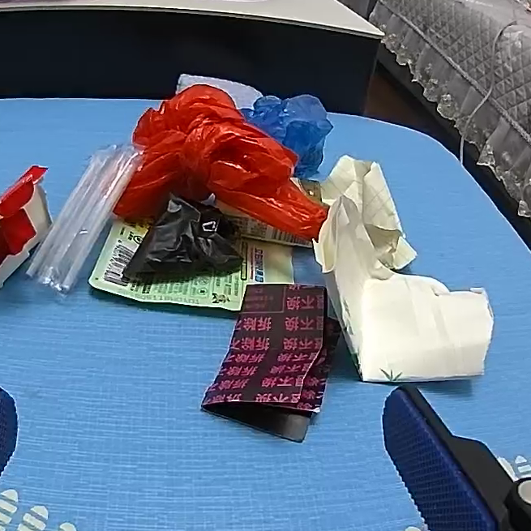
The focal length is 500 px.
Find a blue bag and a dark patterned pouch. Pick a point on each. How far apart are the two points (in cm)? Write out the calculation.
Blue bag: at (296, 122), depth ≈ 31.2 cm
Dark patterned pouch: at (274, 364), depth ≈ 23.9 cm
Offset in the image plane ≈ 14.1 cm
Depth offset = 31.2 - 23.9 = 7.3 cm
Straight-line distance = √(offset in the image plane² + depth offset²) = √(14.1² + 7.3²) = 15.9 cm
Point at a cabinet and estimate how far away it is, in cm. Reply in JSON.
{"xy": [120, 41], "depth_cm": 47.5}
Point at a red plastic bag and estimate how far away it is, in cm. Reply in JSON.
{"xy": [219, 162], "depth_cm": 29.3}
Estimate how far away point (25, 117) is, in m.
0.46
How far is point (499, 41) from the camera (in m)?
0.94
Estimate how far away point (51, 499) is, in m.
0.19
